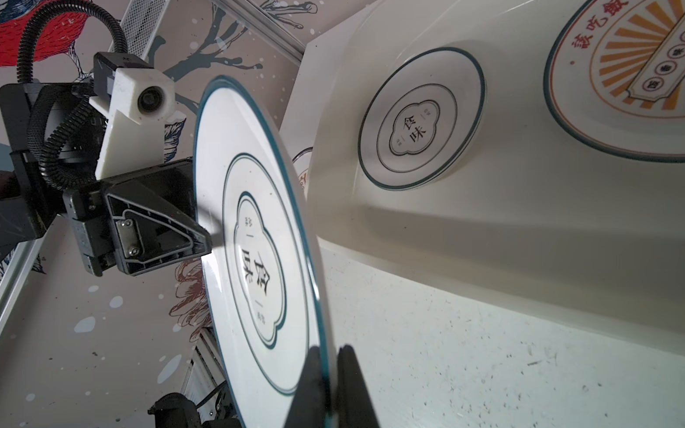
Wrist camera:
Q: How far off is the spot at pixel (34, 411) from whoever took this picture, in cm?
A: ~55.7 centimetres
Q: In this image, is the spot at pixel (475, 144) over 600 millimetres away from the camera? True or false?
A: false
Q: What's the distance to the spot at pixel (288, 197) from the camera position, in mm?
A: ~84 millimetres
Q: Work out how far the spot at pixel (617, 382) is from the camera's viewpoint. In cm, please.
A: ~21.6 centimetres
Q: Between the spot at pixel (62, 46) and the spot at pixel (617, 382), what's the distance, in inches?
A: ~34.2 inches
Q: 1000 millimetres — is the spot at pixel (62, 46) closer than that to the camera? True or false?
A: true
